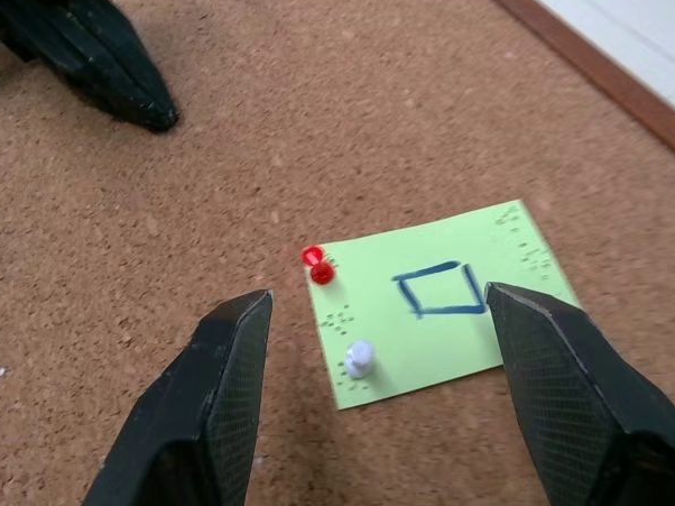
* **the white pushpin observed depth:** 12.1 cm
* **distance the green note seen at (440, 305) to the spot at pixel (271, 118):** 9.9 cm
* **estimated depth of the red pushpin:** 13.5 cm
